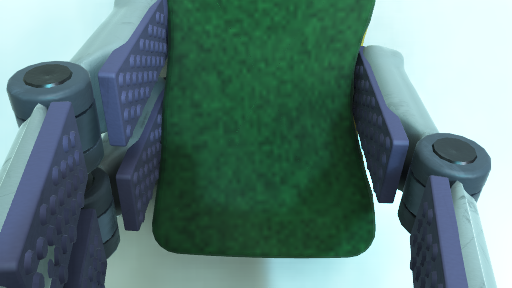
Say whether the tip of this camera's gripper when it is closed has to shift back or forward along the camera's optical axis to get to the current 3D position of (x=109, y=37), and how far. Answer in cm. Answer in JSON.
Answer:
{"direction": "back", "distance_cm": 2.6}

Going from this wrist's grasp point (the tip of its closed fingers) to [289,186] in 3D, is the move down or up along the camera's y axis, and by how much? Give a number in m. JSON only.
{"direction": "down", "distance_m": 0.024}

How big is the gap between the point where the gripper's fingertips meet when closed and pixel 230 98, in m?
0.009

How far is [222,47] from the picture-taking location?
0.14 m

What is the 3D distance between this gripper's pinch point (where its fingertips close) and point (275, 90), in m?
0.006

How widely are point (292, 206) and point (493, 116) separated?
0.10 metres

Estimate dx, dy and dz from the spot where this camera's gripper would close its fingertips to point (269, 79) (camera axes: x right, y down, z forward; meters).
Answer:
(0.003, -0.006, 0.004)

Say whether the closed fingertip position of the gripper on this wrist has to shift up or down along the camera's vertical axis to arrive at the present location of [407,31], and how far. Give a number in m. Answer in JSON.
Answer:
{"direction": "up", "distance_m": 0.030}

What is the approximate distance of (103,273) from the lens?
105mm

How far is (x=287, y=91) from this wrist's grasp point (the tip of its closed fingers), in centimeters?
0.9

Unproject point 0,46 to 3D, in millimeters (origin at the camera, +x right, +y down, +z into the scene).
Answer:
(-97, -37, 186)

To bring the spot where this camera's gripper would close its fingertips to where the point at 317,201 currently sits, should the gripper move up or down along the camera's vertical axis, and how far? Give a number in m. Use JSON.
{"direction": "down", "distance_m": 0.028}

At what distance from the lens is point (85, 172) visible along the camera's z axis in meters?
0.10

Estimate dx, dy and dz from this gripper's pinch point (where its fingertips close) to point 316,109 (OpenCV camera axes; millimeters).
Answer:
(16, 3, 3)

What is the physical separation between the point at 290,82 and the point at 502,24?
0.10 metres

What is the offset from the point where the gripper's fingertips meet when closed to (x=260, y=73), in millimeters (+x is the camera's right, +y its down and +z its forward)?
(0, -7, 4)

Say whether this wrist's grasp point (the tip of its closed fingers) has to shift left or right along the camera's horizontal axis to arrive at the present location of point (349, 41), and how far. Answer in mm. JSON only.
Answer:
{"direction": "right", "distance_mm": 25}

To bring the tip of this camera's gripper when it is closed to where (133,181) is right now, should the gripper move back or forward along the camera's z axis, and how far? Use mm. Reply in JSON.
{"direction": "back", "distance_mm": 20}

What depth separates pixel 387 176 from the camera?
0.11 meters

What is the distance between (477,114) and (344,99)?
0.08 metres
